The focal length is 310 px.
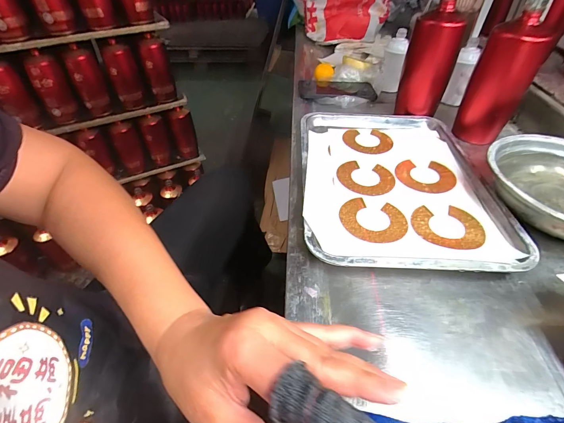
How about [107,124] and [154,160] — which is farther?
[154,160]

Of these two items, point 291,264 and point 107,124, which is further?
point 107,124

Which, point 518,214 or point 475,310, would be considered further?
point 518,214

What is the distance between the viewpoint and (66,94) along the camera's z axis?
89.8 centimetres

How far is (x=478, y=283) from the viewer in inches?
13.24

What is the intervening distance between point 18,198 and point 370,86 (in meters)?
0.685

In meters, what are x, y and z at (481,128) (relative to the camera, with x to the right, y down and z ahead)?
(0.355, -0.147, 0.558)

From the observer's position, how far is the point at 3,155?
237mm

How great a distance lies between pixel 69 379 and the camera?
0.226m

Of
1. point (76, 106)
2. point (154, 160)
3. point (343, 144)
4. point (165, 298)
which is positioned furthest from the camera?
point (154, 160)

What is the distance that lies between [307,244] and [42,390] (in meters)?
0.245

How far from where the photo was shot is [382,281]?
334 mm

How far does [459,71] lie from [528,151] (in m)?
0.248

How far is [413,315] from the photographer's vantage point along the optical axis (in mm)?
306

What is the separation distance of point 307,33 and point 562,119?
725 mm

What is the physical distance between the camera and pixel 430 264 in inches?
12.97

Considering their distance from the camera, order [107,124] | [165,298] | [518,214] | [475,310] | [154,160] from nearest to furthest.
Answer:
1. [165,298]
2. [475,310]
3. [518,214]
4. [107,124]
5. [154,160]

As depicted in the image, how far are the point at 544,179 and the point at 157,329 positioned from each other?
1.721 feet

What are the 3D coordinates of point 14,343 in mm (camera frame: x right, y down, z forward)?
(-159, 78, 186)

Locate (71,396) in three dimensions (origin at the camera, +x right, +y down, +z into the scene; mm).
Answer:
(-151, 133, 225)

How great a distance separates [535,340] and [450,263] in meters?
0.098

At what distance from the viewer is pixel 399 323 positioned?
30.1 cm

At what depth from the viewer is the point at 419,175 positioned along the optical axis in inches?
18.56
